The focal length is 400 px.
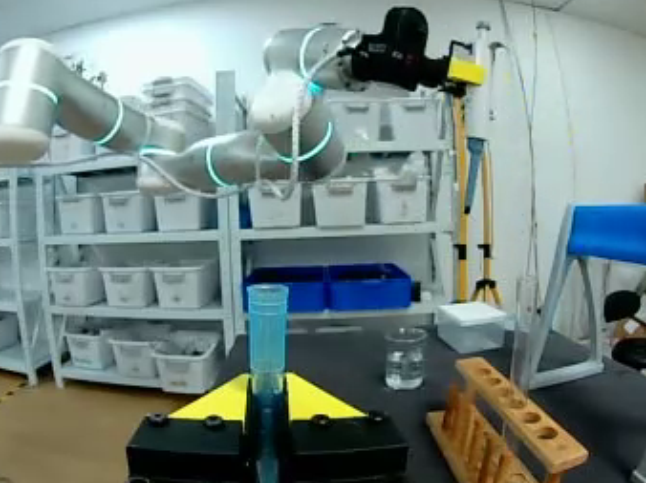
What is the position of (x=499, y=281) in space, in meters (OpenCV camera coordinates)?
(1.231, 0.278, 2.600)

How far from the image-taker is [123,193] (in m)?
2.015

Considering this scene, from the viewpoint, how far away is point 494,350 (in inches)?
27.80

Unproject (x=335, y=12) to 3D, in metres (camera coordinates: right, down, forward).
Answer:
(0.128, -1.580, 2.478)

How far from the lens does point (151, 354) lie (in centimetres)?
190.1

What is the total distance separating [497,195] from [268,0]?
81.77 inches

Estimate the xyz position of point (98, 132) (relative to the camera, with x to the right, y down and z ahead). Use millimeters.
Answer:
(-391, -193, 612)

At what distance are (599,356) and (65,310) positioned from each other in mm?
2413

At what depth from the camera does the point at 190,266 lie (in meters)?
2.101

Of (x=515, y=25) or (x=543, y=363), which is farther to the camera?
(x=515, y=25)

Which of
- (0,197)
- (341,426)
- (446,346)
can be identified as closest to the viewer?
(341,426)

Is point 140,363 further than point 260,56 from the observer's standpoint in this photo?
No

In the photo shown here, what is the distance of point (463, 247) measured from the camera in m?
1.927

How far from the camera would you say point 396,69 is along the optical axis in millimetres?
476

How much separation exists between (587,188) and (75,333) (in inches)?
149.16

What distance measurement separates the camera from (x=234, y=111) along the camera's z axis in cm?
195.9

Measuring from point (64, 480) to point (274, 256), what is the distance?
1797 millimetres

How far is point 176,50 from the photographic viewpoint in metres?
2.451

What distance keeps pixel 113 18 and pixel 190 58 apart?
2.614ft

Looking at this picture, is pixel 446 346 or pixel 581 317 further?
pixel 581 317

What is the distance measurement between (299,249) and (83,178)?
1582mm

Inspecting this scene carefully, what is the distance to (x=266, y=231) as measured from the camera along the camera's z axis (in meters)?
1.960

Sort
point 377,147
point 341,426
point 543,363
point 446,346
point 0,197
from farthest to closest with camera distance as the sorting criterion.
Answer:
point 0,197
point 377,147
point 446,346
point 543,363
point 341,426
